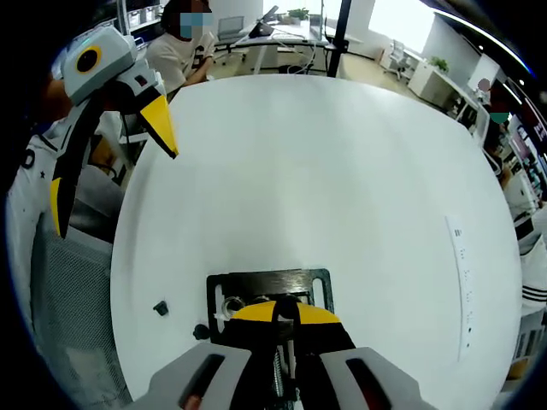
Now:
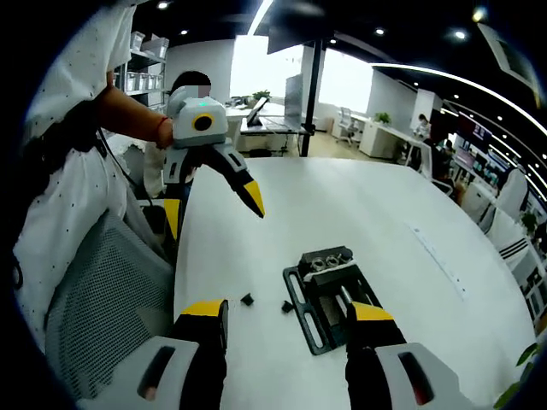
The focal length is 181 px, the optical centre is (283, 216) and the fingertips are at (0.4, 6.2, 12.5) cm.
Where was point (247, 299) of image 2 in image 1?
[161, 309]
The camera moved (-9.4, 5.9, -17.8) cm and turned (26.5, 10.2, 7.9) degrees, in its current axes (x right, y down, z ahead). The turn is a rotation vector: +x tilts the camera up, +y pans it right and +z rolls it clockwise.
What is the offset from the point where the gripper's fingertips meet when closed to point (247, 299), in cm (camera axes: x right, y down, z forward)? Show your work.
In image 1: (161, 309)
Lens distortion: too large to triangulate
Depth by eye ≈ 23.8 cm
Right of the camera ≈ -5.1 cm
Down from the camera ≈ 11.9 cm
From the fingertips = (right, down, depth) - fingertips = (-5.1, 11.9, 23.8) - (0.4, 6.2, 12.5) = (-5.5, 5.7, 11.3) cm
Between the fingers? no
